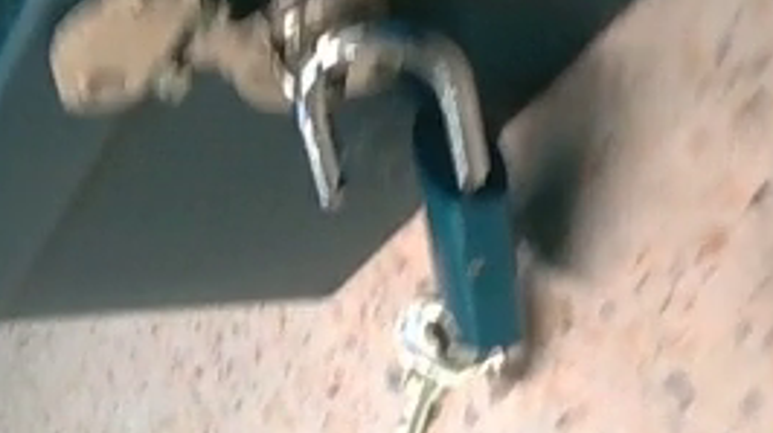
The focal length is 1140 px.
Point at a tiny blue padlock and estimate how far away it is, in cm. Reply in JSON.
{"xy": [472, 222], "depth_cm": 14.1}
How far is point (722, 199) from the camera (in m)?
0.137
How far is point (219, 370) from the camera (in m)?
0.237
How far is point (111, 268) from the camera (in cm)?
16.2
